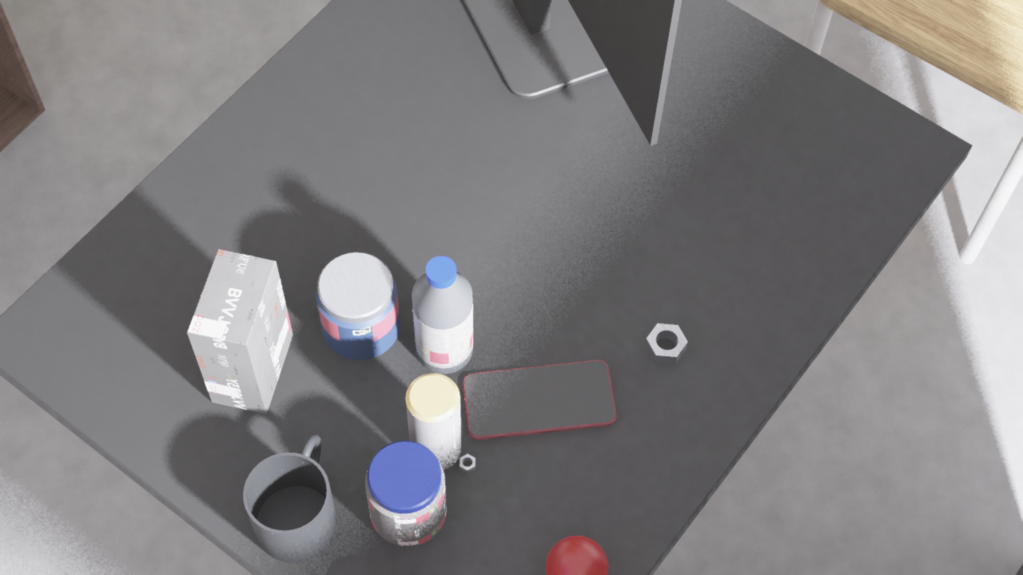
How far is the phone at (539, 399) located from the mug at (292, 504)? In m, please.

Approx. 0.28 metres

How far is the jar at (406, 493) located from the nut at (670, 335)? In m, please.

Approx. 0.37 metres

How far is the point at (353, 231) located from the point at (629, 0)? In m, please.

Approx. 0.41 metres

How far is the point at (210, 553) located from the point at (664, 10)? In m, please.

Approx. 1.34 metres

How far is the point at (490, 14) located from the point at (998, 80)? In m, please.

Approx. 0.90 metres

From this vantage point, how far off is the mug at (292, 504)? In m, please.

Approx. 1.63 metres

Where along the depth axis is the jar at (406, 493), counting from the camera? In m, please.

Approx. 1.53 metres

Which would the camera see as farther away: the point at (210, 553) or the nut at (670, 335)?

The point at (210, 553)

